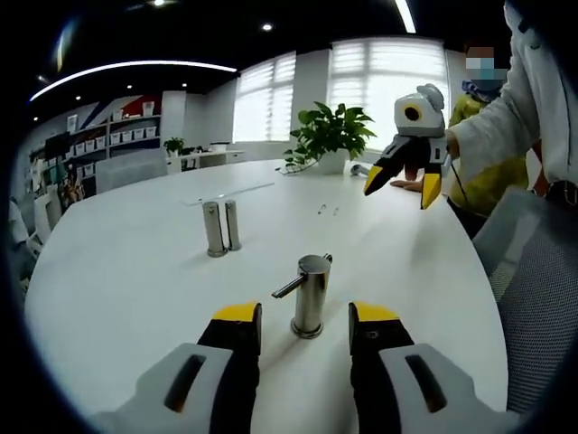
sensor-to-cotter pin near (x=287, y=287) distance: 4 in
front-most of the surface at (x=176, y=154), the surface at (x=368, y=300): The surface at (x=368, y=300)
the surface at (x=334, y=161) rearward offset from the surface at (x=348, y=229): 21 in
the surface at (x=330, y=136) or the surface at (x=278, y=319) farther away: The surface at (x=330, y=136)
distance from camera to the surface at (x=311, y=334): 5 in
